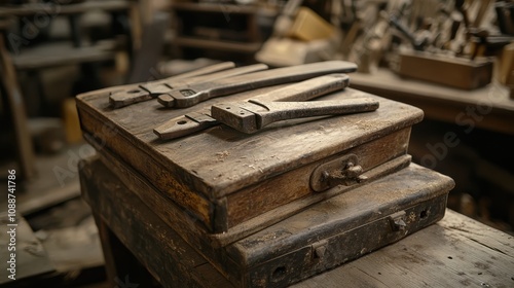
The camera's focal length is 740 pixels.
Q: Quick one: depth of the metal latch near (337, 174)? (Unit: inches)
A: Estimated at 38.8 in.
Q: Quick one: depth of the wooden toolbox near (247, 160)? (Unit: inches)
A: Estimated at 36.3 in.
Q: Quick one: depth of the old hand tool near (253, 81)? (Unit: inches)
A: Estimated at 45.4 in.
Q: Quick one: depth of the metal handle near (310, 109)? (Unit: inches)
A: Estimated at 39.9 in.
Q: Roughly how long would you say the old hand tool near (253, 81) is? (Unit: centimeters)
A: around 31.2 cm
